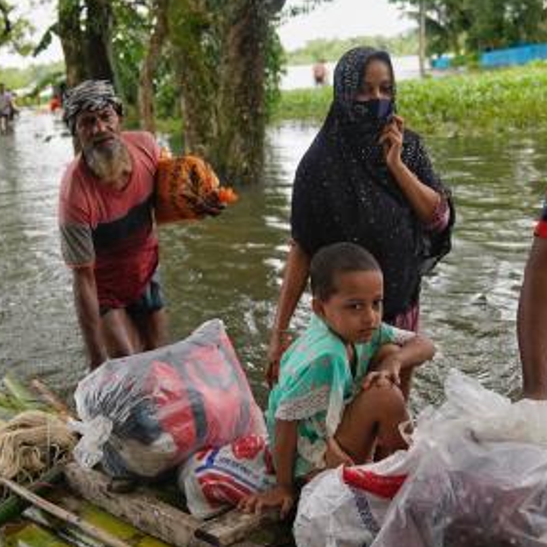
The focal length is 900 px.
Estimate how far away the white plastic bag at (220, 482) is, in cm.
282.8
